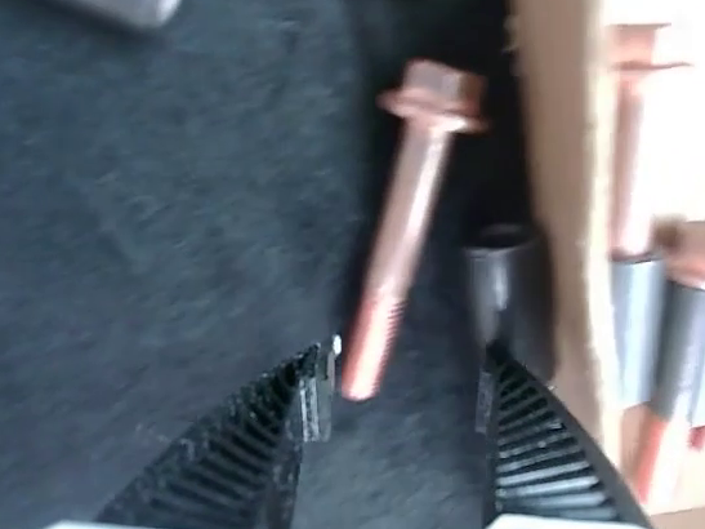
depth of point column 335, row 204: 136 millimeters.
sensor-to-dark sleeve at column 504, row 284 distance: 131 millimeters.
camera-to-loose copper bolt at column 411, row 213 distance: 126 millimeters.
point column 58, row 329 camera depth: 138 millimeters.
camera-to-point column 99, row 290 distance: 136 millimeters.
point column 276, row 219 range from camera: 135 millimeters.
